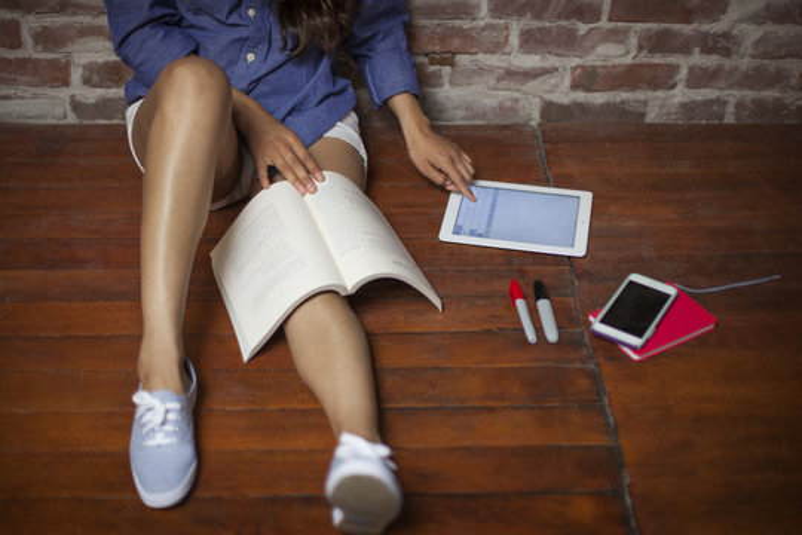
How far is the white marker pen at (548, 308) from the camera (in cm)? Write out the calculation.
Edges: (537, 279), (553, 344)
Actual span across the line of sight ≈ 11.7 cm
Span in pixels = sqrt((553 - 537)^2 + (344 - 279)^2) = 67 px
Focal length ≈ 670 px
Depth = focal length * actual span / span in pixels = 670 * 11.7 / 67 = 117.0 cm
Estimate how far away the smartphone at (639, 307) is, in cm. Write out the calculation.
Edges: (655, 279), (613, 342)
Actual span across the line of sight ≈ 13.2 cm
Span in pixels = sqrt((655 - 613)^2 + (342 - 279)^2) = 76 px
Depth = focal length * actual span / span in pixels = 670 * 13.2 / 76 = 116.4 cm
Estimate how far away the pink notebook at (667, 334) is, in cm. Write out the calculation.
Edges: (636, 361), (699, 303)
Actual span across the line of sight ≈ 15.1 cm
Span in pixels = sqrt((699 - 636)^2 + (361 - 303)^2) = 86 px
Depth = focal length * actual span / span in pixels = 670 * 15.1 / 86 = 117.6 cm
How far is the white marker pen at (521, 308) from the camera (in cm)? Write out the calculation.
Edges: (511, 280), (534, 344)
Actual span across the line of sight ≈ 12.1 cm
Span in pixels = sqrt((534 - 511)^2 + (344 - 280)^2) = 68 px
Depth = focal length * actual span / span in pixels = 670 * 12.1 / 68 = 119.2 cm
